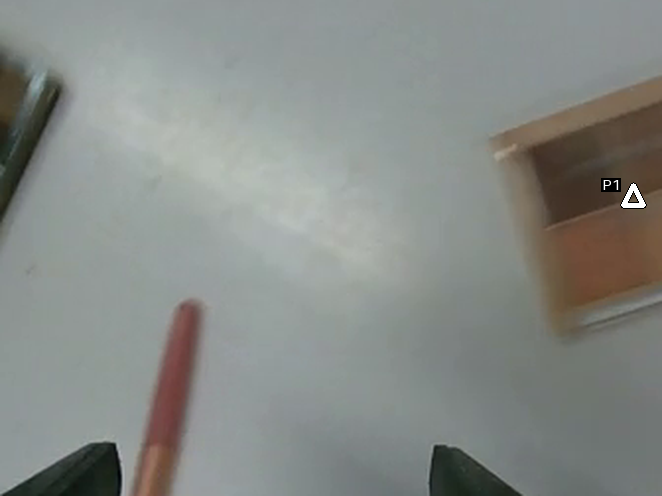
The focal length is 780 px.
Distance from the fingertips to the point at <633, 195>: 16 cm.
